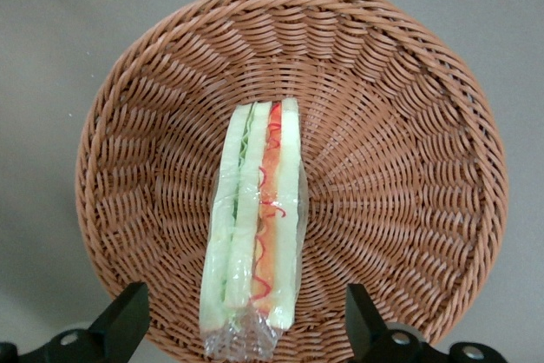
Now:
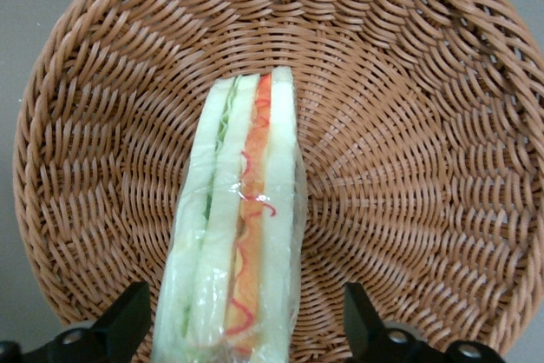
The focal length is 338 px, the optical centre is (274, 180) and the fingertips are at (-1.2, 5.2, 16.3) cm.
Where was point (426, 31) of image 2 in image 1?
[402, 74]
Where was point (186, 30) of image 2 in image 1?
[213, 65]
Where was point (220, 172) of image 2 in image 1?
[244, 183]
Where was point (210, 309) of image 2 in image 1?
[242, 281]
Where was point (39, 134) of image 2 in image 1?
[98, 148]
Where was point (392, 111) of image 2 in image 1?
[376, 132]
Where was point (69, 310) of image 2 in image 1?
[117, 286]
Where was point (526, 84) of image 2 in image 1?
[473, 120]
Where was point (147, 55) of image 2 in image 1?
[180, 84]
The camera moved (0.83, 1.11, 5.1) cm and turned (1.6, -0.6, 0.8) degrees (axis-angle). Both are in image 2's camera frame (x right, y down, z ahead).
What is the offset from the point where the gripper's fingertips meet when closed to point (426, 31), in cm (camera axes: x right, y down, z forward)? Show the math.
Match in image 1: (402, 74)
Lens distortion: small
Corrected for the turn = (402, 74) rotated by (-1.6, 0.6, -0.8) degrees = (404, 82)
Disparity in y = 82 − 31 = 51 px
Pixels from centre = 82 − 180 = -98 px
Depth = (focal length × move down − pixels from centre × move ahead) / disparity = (338 × 1.11 − (-98) × 5.1) / 51 = (375.18 − (-499.8)) / 51 = 874.98 / 51 = 17.2 cm
Right of the camera = (x − centre x) × depth / focal length = (426 − 274) × 17.2 / 338 = 7.7 cm
Down from the camera = (y − centre y) × depth / focal length = (31 − 180) × 17.2 / 338 = -7.6 cm
Offset = (right, down, depth) − fingertips = (7.7, -7.6, 17.2) − (-1.2, 5.2, 16.3) = (8.9, -12.8, 0.9) cm
If I closed now, would that point be between the fingertips? no
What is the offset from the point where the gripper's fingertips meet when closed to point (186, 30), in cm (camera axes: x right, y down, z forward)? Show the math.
Match in image 1: (213, 65)
Lens distortion: small
Corrected for the turn = (213, 65) rotated by (-1.6, 0.6, -0.8) degrees = (216, 76)
Disparity in y = 76 − 30 = 46 px
Pixels from centre = 76 − 180 = -104 px
Depth = (focal length × move down − pixels from centre × move ahead) / disparity = (338 × 1.11 − (-104) × 5.1) / 46 = (375.18 − (-530.4)) / 46 = 905.58 / 46 = 19.7 cm
Right of the camera = (x − centre x) × depth / focal length = (186 − 274) × 19.7 / 338 = -5.1 cm
Down from the camera = (y − centre y) × depth / focal length = (30 − 180) × 19.7 / 338 = -8.7 cm
Offset = (right, down, depth) − fingertips = (-5.1, -8.7, 19.7) − (-1.2, 5.2, 16.3) = (-3.9, -13.9, 3.4) cm
If I closed now, would that point be between the fingertips? no
